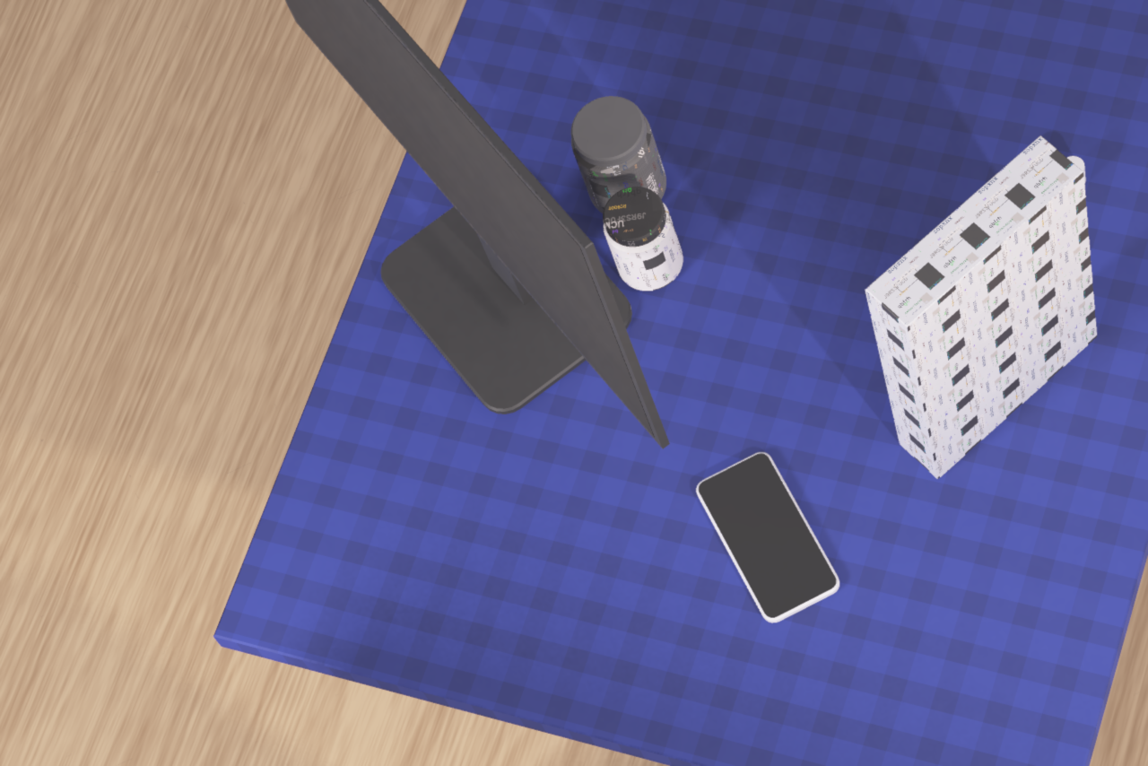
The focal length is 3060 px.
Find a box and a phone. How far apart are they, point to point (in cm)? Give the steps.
Box: pixel (986, 307), depth ≈ 258.9 cm
Phone: pixel (768, 537), depth ≈ 277.3 cm
Gap across the image ≈ 26.7 cm
Depth gap = 277.3 − 258.9 = 18.4 cm
Distance = √(gap across the image² + depth gap²) = √(26.7² + 18.4²) = 32.4 cm
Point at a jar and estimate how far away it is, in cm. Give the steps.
Location: (615, 149)
Edge pixels: (598, 98), (627, 187)
Apparent size = √((627 − 598)² + (187 − 98)²) = 94 px
Physical size ≈ 8.8 cm
Distance from the camera = focal length × physical size ÷ apparent size = 3060 × 8.8 ÷ 94 = 286.5 cm
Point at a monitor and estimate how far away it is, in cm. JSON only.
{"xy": [508, 221], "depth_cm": 259.4}
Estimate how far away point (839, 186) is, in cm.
292.9
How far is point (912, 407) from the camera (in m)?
2.670
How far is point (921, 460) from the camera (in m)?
2.775
